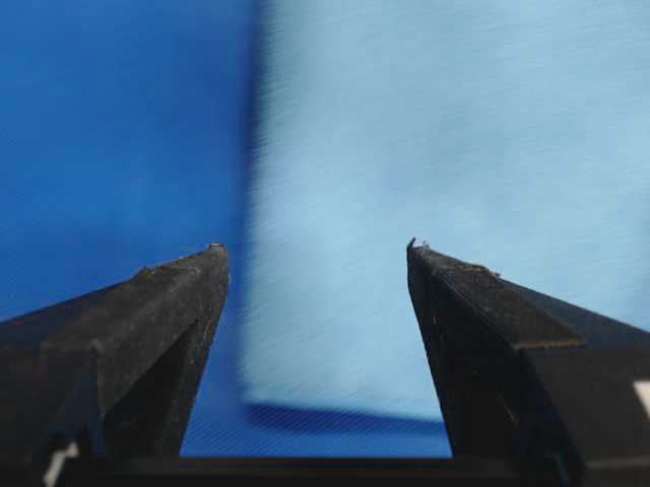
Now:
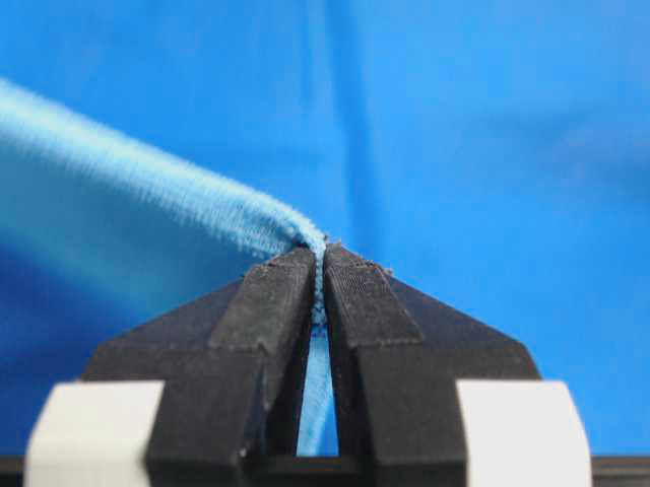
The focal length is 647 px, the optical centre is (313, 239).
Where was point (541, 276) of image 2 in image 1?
out of view
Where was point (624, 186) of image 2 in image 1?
out of view
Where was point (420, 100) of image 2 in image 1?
out of view
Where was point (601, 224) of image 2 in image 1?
out of view
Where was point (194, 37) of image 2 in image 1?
out of view
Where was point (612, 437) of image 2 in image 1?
out of view
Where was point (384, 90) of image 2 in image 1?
out of view
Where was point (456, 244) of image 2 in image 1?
out of view
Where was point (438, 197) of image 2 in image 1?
out of view
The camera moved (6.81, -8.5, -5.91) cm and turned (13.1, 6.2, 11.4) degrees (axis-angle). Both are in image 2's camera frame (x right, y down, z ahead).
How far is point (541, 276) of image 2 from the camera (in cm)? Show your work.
Match in image 1: out of view, so can't triangulate
Depth by eye ≈ 31.9 cm
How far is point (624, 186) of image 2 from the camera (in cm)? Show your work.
Match in image 1: out of view, so can't triangulate
Depth by eye ≈ 34.1 cm
